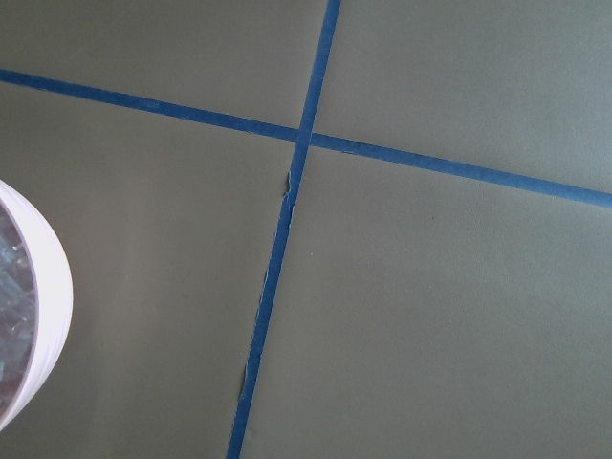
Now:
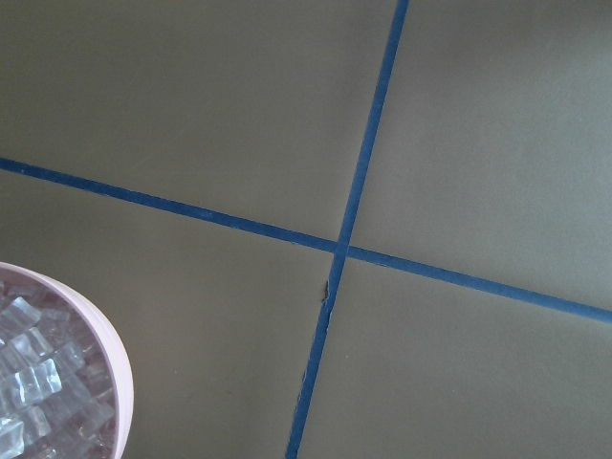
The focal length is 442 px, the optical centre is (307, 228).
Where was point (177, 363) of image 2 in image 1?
[128, 268]
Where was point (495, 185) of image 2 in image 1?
[476, 57]
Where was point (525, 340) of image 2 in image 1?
[511, 230]
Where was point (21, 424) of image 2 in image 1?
out of view
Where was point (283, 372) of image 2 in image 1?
[243, 273]
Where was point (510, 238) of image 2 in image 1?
[493, 116]
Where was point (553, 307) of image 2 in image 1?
[543, 192]
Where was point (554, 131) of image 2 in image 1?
out of view
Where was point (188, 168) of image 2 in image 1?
[131, 55]
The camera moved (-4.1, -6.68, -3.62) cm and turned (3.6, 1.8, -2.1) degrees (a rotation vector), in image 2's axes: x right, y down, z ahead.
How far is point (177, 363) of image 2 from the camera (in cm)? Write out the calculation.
Match in image 1: (128, 268)
Lens distortion: small
Without the rotation = (128, 268) rotated by (-3.6, -1.8, 2.1) degrees = (108, 290)
Shift in y = 290 - 363 = -73 px
Pixels from centre = 290 - 228 = 62 px
Depth = (focal length · move down - pixels from centre · move ahead) / shift = (442 · (-6.68) - 62 · (-3.62)) / (-73) = (-2952.56 - (-224.44)) / (-73) = -2728.12 / (-73) = 37.4 cm
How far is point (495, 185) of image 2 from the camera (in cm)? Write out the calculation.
Match in image 1: (476, 57)
Lens distortion: small
Without the rotation = (476, 57) rotated by (-3.6, -1.8, 2.1) degrees = (462, 96)
Shift in y = 96 - 185 = -89 px
Pixels from centre = 96 - 228 = -132 px
Depth = (focal length · move down - pixels from centre · move ahead) / shift = (442 · (-6.68) - (-132) · (-3.62)) / (-89) = (-2952.56 - 477.84) / (-89) = -3430.4 / (-89) = 38.5 cm
